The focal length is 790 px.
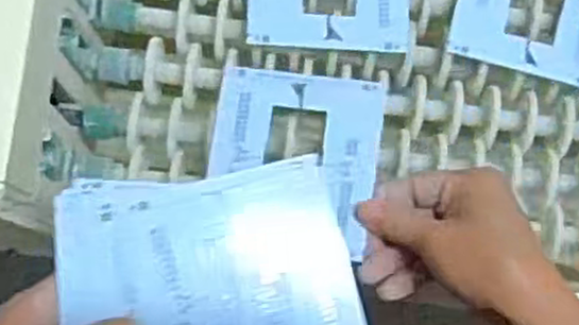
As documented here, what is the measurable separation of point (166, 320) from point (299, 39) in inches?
8.25

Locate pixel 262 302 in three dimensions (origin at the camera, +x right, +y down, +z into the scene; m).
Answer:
(-0.013, 0.069, 0.386)

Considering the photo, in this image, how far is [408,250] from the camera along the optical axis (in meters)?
0.46

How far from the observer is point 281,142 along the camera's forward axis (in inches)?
19.76

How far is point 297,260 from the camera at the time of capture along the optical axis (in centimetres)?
38.9

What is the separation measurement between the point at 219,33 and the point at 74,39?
9.1 cm

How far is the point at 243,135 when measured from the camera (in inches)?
19.21

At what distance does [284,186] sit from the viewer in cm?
39.5

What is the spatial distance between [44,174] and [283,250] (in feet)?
0.49

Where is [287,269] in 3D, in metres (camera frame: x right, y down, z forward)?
(-0.001, 0.053, 0.389)

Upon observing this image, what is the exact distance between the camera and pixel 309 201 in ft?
1.29

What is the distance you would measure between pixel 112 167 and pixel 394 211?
0.582ft

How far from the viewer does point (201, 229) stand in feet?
1.27

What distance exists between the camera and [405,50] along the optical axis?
1.662 ft

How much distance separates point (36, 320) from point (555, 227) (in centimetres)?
31.6

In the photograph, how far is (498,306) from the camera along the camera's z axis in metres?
0.41

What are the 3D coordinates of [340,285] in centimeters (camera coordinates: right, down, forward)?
(2.5, 6.1, 38.7)
